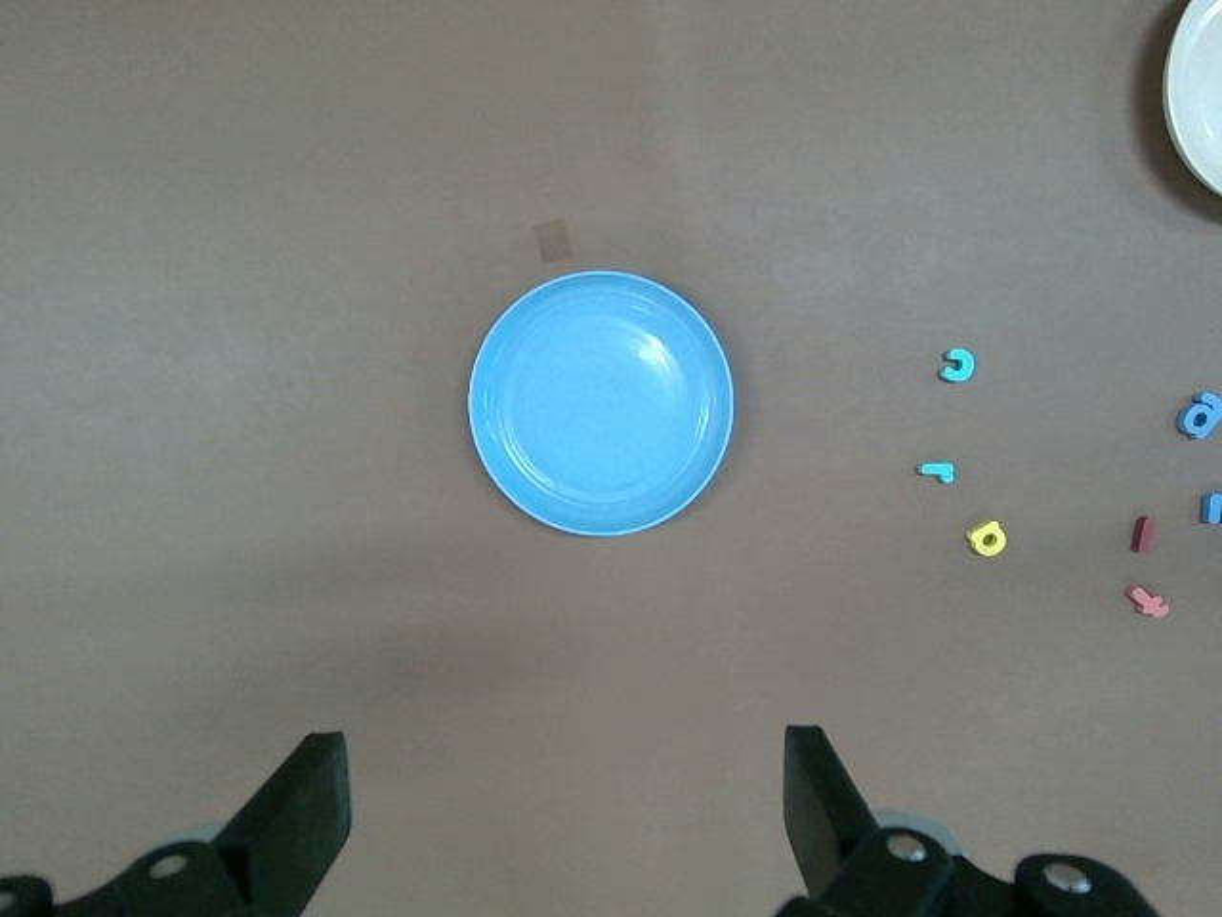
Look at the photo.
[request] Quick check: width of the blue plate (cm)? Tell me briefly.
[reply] Just about 20.0 cm.
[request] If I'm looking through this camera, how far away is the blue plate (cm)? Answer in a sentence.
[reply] It's roughly 57.0 cm from the lens.
